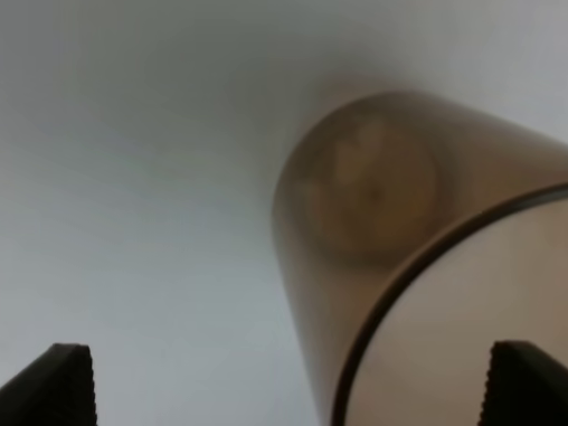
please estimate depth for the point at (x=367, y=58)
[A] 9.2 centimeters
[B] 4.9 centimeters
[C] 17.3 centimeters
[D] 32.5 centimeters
C
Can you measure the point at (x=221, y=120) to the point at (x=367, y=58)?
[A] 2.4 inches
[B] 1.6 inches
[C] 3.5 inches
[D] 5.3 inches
B
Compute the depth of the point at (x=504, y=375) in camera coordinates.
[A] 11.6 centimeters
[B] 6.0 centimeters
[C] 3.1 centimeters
A
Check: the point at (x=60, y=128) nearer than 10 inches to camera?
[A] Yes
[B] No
A
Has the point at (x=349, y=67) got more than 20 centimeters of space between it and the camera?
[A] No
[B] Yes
A
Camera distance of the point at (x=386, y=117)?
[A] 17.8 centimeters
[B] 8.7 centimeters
A
